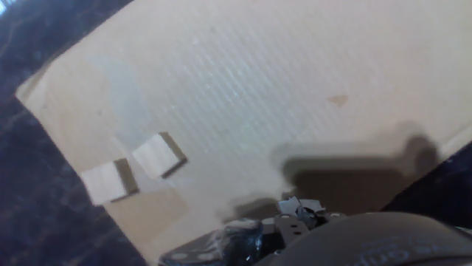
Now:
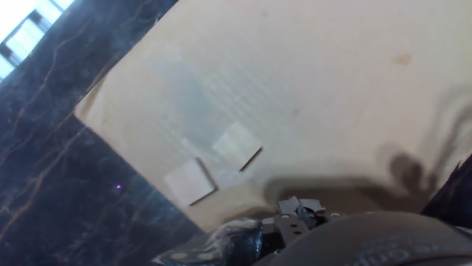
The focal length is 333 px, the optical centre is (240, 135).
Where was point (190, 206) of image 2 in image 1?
[111, 202]
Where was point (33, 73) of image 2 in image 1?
out of view
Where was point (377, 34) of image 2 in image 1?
[321, 70]
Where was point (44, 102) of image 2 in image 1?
out of view
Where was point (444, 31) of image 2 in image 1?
[389, 78]
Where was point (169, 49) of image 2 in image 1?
[116, 48]
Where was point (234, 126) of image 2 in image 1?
[155, 138]
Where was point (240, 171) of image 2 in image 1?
[163, 177]
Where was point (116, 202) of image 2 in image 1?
[48, 182]
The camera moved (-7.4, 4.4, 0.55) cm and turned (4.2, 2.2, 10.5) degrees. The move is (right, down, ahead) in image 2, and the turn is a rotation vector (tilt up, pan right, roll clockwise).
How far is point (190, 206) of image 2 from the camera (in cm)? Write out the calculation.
In image 1: (111, 202)
Lens distortion: small
With the camera's turn undone = (111, 202) rotated by (-4.2, -2.2, -10.5) degrees = (111, 254)
Shift in x = 111 - 190 = -79 px
Pixels from centre = 111 - 240 = -129 px
Depth = (focal length * move right - pixels from centre * move ahead) / shift = (333 * (-7.4) - (-129) * 0.55) / (-79) = (-2464.2 - (-70.95)) / (-79) = -2393.25 / (-79) = 30.3 cm
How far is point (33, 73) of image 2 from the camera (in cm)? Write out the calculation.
In image 1: out of view, so can't triangulate
Estimated depth: about 32.1 cm
